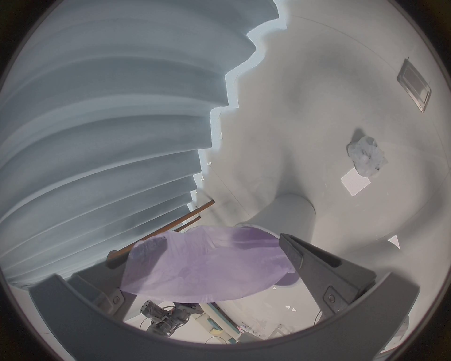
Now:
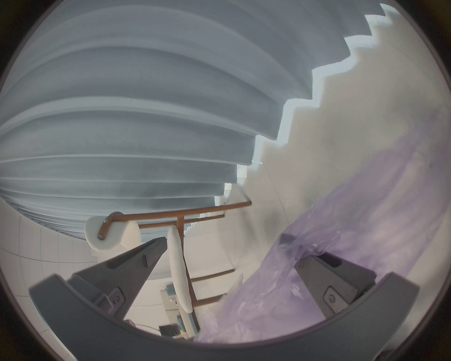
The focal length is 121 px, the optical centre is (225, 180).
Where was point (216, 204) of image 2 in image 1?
[190, 209]
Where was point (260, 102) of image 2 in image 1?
[184, 125]
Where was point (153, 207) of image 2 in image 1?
[139, 234]
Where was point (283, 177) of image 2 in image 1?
[227, 174]
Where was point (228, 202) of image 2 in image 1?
[198, 205]
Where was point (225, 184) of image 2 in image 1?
[190, 192]
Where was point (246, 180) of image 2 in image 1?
[204, 183]
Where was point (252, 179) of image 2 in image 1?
[207, 181]
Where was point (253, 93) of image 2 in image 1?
[175, 121]
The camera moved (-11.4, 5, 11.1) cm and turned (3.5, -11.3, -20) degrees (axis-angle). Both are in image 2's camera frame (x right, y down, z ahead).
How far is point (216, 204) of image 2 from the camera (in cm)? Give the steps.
In image 1: (190, 209)
Lens distortion: small
With the camera's turn undone = (190, 209) rotated by (-3.5, 11.3, 20) degrees = (205, 206)
Parallax in x = 205 − 216 = -11 px
Pixels from centre = 205 − 225 = -20 px
Depth = (focal length × move right − pixels from centre × move ahead) / parallax = (121 × (-11.4) − (-20) × 11.1) / (-11) = (-1379.4 − (-222)) / (-11) = -1157.4 / (-11) = 105.2 cm
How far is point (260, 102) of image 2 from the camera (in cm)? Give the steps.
In image 1: (184, 125)
Lens distortion: too large to triangulate
Depth by eye ≈ 36.5 cm
